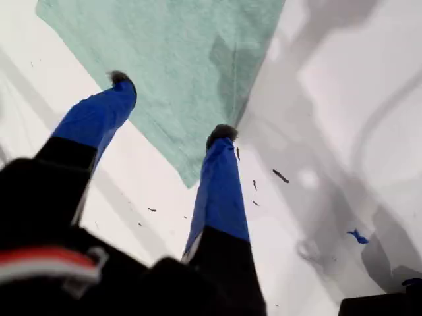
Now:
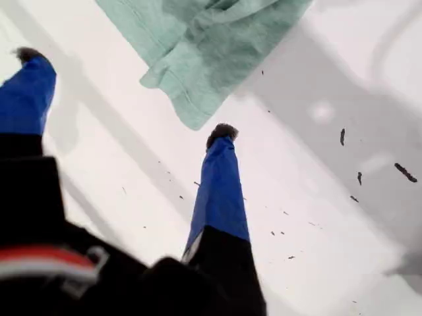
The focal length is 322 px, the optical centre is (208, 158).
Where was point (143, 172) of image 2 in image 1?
[109, 204]
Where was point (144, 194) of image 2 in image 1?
[110, 226]
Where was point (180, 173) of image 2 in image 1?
[137, 200]
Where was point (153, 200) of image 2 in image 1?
[118, 230]
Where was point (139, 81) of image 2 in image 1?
hidden
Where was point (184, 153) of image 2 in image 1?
[138, 181]
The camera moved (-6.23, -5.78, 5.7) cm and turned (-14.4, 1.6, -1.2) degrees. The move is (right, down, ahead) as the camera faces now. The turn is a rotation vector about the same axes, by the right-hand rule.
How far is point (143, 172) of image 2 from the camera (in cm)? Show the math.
Match in image 1: (109, 204)
Lens distortion: small
Without the rotation = (109, 204) rotated by (14.4, -1.6, 1.2) degrees = (99, 120)
Disparity in y = 120 - 172 = -52 px
Pixels from centre = 120 - 158 = -38 px
Depth = (focal length * move down - pixels from centre * move ahead) / disparity = (322 * (-5.78) - (-38) * 5.7) / (-52) = (-1861.16 - (-216.6)) / (-52) = -1644.56 / (-52) = 31.6 cm
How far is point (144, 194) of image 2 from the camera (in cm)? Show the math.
Match in image 1: (110, 226)
Lens distortion: small
Without the rotation = (110, 226) rotated by (14.4, -1.6, 1.2) degrees = (102, 142)
Disparity in y = 142 - 194 = -52 px
Pixels from centre = 142 - 158 = -16 px
Depth = (focal length * move down - pixels from centre * move ahead) / disparity = (322 * (-5.78) - (-16) * 5.7) / (-52) = (-1861.16 - (-91.2)) / (-52) = -1769.96 / (-52) = 34.0 cm
